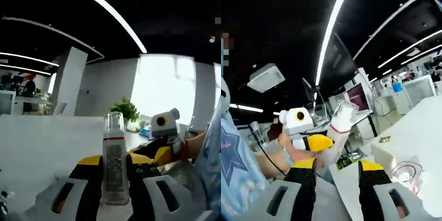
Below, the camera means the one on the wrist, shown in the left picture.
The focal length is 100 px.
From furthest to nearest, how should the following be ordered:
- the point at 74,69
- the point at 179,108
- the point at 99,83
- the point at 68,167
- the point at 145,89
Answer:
the point at 99,83
the point at 74,69
the point at 145,89
the point at 179,108
the point at 68,167

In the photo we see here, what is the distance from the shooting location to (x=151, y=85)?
2.437 metres

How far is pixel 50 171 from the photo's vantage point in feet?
0.835

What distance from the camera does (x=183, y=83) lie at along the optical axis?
189.7 cm

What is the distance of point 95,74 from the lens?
366.6 cm

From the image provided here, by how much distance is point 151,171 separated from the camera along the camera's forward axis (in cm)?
6.6

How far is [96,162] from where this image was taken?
8.9 centimetres

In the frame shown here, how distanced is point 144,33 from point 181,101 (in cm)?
197.8

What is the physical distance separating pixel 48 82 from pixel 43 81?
12.56 inches

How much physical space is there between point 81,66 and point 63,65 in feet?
2.232

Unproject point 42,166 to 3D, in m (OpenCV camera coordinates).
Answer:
(-0.267, 0.216, 0.267)

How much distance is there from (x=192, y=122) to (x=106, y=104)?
8.640 feet

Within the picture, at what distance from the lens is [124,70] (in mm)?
2962

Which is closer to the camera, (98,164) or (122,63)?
(98,164)

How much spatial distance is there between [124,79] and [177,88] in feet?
5.308

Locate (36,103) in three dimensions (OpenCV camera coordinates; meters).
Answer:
(-1.903, -0.181, 1.968)

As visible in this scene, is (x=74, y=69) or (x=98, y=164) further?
(x=74, y=69)

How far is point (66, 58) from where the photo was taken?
2636 millimetres

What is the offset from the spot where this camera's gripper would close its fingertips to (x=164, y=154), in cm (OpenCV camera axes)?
(8.7, 2.2, 0.6)

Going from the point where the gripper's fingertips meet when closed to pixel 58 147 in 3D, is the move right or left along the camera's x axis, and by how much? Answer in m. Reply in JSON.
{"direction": "left", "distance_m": 0.282}

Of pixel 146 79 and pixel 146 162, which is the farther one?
pixel 146 79

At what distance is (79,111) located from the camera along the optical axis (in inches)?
150.43

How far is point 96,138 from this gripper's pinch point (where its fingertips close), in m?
0.619

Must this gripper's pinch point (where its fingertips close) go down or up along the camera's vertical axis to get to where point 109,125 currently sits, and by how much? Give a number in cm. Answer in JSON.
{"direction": "up", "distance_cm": 3.2}

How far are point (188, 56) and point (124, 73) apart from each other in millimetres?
2140

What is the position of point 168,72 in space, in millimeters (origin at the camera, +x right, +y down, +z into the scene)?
(1544, -1034, 2147)

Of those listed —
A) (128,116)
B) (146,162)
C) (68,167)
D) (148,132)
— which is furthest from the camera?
(128,116)
